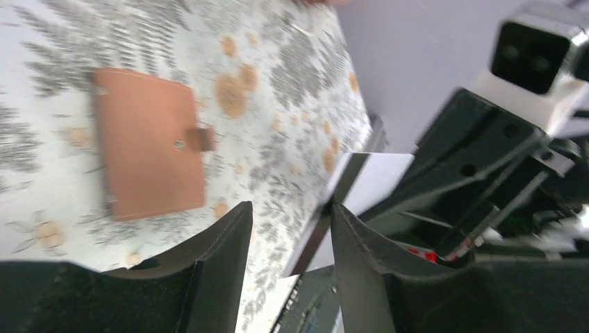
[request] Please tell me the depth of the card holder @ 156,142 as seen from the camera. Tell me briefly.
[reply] That's 221 millimetres.
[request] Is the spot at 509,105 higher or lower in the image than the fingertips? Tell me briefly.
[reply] In the image, the spot at 509,105 appears higher than the fingertips.
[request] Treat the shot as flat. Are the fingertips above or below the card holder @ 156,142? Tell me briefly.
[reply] The fingertips appear below the card holder @ 156,142 in the shot.
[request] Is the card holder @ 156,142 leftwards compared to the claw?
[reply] yes
